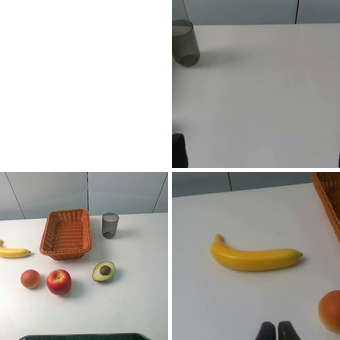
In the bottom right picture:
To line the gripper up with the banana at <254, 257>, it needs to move 29 mm left.
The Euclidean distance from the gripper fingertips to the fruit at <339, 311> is 268 mm.
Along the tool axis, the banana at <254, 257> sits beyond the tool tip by 327 mm.
